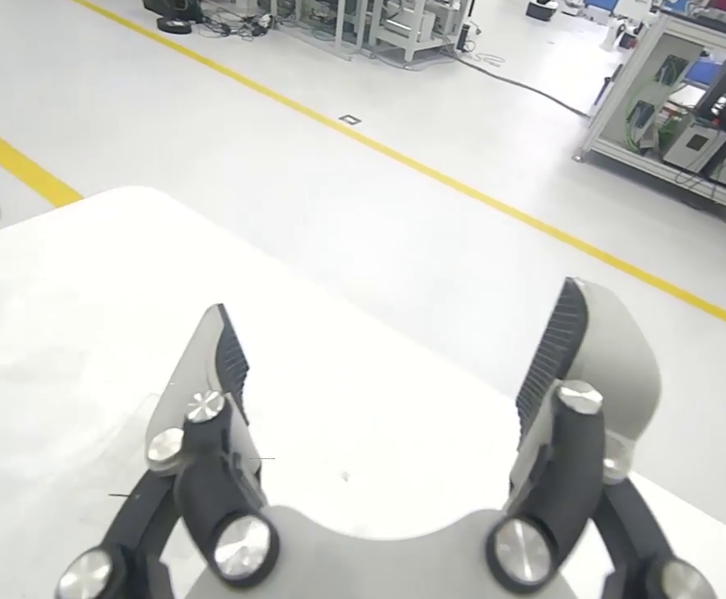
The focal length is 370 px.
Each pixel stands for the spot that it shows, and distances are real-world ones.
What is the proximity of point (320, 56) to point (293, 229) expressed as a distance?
240.3 cm

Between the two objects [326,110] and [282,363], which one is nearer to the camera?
[282,363]

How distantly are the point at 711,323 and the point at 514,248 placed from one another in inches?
39.48

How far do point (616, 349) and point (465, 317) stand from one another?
1.447m

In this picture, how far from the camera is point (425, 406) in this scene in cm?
42.9

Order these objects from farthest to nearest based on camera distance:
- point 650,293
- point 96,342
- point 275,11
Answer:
point 275,11, point 650,293, point 96,342

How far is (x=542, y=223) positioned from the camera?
6.659 feet

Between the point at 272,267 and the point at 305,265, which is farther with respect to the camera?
the point at 305,265

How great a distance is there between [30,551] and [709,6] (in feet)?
11.770

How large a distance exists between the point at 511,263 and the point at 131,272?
1.633 m

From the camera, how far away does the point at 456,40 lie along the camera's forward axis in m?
3.843

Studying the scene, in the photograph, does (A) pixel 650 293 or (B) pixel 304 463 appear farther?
(A) pixel 650 293

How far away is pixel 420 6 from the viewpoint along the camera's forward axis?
3.142 metres

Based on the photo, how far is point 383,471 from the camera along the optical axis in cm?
37.0

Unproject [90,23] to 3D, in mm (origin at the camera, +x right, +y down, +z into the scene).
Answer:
(-2016, -2056, 2809)

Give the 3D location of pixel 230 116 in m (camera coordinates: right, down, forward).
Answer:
(-0.799, -1.120, 2.255)

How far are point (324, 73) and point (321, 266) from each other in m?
2.233

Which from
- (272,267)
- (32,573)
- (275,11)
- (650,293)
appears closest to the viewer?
(32,573)

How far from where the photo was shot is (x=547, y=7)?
5.314 m

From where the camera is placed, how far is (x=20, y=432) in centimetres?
34.4

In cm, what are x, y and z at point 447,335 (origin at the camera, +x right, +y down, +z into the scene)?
(33.2, 13.6, 140.1)

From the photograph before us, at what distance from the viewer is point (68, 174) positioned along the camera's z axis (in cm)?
166.3

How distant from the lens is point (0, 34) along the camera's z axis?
2.431 m
